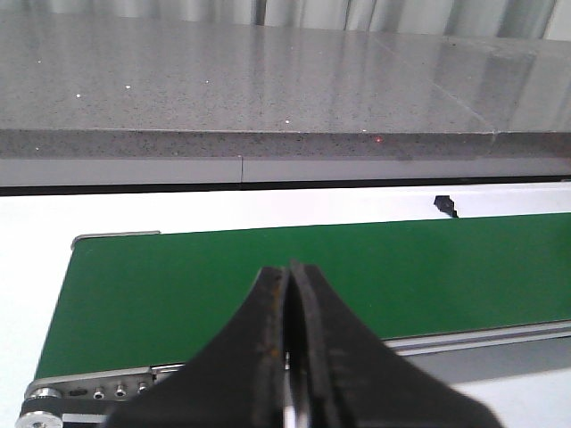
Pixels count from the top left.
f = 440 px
[request] Farther one, the surface at (287, 102) or the surface at (543, 314)?
[reply] The surface at (287, 102)
[request] As seen in the photo, which lies farther from the camera: the surface at (190, 316) or the surface at (268, 206)?
[reply] The surface at (268, 206)
[request] For the log: distance between the surface at (287, 102) and the surface at (442, 257)?
[reply] ~36.2 centimetres
